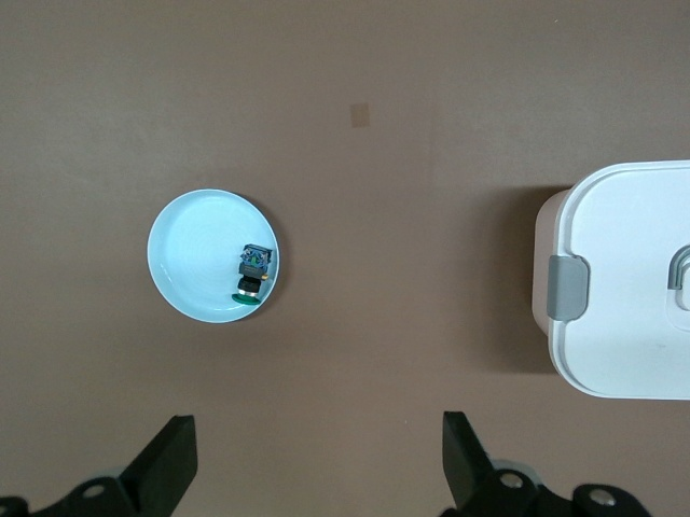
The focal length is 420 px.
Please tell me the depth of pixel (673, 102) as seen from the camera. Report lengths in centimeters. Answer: 51.3
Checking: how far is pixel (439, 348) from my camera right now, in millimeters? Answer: 585
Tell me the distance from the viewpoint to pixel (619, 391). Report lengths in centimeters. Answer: 41.7
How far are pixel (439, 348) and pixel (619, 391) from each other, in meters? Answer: 0.223
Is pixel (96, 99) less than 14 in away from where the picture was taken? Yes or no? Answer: No.
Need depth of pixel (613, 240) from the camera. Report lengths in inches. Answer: 15.5
